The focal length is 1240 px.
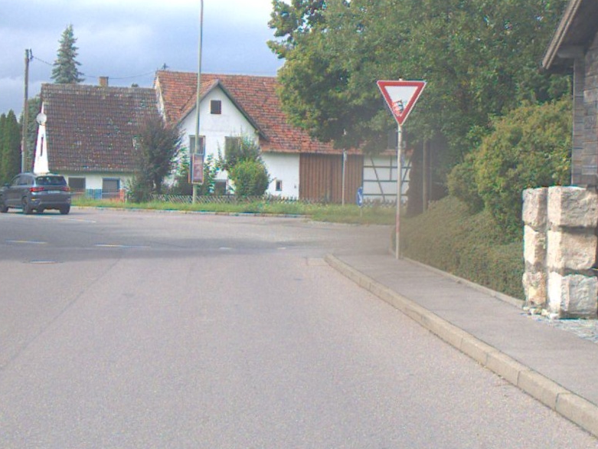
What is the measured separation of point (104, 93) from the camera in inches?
3075

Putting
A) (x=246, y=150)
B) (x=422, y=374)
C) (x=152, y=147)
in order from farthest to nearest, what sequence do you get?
(x=246, y=150), (x=152, y=147), (x=422, y=374)

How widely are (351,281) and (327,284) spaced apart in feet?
2.57

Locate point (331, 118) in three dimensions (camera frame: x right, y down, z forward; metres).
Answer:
(1.14, -3.57, 43.66)

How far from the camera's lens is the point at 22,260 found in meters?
23.5

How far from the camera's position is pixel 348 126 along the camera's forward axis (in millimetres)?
40852

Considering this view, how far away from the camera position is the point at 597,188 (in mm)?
12907

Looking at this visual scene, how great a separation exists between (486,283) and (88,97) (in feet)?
210

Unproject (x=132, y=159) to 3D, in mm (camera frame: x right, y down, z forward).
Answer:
(-10222, -3769, 75365)

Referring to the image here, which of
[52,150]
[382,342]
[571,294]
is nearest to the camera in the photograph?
[382,342]

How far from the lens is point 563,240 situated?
12.9m

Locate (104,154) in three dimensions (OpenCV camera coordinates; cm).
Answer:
(-1185, -406, 7502)

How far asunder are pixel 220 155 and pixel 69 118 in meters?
9.68

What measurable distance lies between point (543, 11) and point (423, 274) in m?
5.52

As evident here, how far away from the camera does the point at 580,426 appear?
787cm

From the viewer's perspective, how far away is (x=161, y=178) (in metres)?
61.8

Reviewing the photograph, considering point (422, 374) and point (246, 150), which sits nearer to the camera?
point (422, 374)

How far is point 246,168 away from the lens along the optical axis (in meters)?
58.2

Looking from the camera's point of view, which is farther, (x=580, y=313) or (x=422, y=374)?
(x=580, y=313)

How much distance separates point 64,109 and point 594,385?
70.3m

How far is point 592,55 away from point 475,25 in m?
8.58

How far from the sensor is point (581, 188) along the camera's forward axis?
42.2 ft

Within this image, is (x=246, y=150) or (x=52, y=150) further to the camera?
(x=52, y=150)
